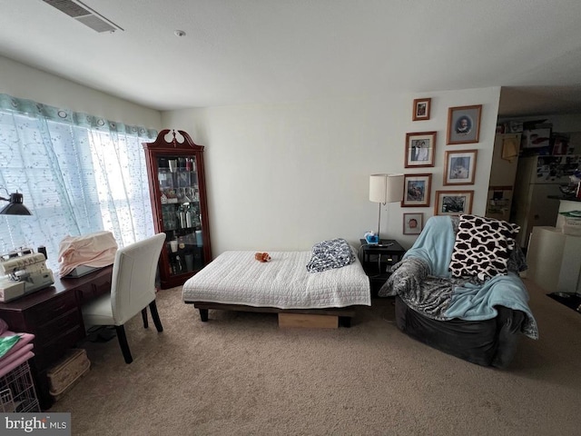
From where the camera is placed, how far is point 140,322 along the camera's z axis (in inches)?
91.2

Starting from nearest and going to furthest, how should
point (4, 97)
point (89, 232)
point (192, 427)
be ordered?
point (192, 427) → point (4, 97) → point (89, 232)

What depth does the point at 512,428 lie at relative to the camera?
49.9 inches

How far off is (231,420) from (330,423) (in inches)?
23.2

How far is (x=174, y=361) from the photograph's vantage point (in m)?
1.80

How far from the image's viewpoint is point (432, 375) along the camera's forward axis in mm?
1603

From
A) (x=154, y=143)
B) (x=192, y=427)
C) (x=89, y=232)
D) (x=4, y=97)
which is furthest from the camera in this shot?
(x=154, y=143)

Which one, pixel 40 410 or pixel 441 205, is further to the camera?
pixel 441 205

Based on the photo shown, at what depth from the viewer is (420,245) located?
7.94 feet

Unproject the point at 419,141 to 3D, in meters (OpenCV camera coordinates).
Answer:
(1.54, -0.91, 2.69)

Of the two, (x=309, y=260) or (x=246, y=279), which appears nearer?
(x=246, y=279)

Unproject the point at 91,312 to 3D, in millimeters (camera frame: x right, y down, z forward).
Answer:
(-1531, 722, 1733)

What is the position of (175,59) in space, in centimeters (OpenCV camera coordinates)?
(-89, -123, 175)

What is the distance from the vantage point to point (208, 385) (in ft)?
5.22

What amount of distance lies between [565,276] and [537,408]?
209 centimetres

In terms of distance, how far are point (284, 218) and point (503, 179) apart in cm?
379

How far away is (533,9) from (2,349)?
11.3ft

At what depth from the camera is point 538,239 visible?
111 inches

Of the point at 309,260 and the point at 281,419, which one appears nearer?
the point at 281,419

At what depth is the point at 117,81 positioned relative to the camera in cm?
214

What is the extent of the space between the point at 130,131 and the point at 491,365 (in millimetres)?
4077

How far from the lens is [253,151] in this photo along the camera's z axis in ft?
9.93

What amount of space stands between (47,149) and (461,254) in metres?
3.77
